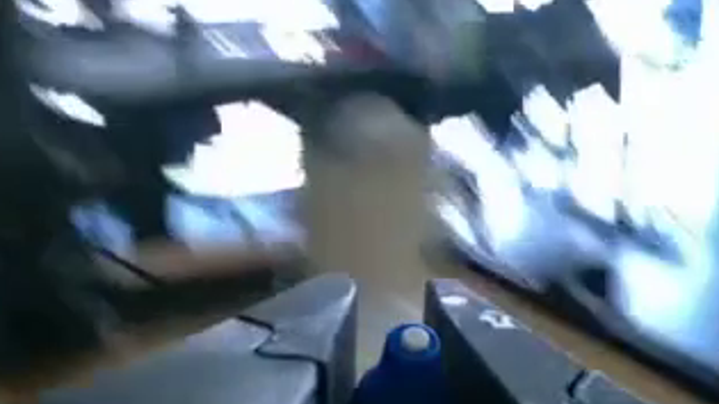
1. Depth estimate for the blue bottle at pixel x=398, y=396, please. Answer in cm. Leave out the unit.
9.2
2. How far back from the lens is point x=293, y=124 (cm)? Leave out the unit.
46.5
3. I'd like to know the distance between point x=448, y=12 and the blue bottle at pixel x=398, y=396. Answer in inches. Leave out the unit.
109.2
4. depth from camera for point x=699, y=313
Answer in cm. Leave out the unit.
254.0
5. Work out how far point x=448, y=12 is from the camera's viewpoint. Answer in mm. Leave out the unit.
2749
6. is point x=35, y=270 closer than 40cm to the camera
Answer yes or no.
no
